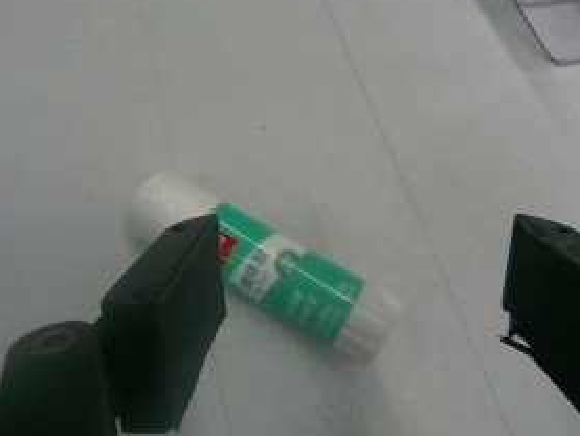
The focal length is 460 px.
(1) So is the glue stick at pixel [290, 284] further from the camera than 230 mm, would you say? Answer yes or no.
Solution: no
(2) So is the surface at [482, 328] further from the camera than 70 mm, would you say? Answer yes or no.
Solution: yes
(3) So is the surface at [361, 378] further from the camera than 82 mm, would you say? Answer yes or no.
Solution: yes
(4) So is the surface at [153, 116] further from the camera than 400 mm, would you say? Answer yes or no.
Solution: no
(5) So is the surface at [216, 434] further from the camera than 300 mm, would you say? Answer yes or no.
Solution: no
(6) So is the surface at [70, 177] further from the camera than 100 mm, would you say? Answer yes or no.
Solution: yes
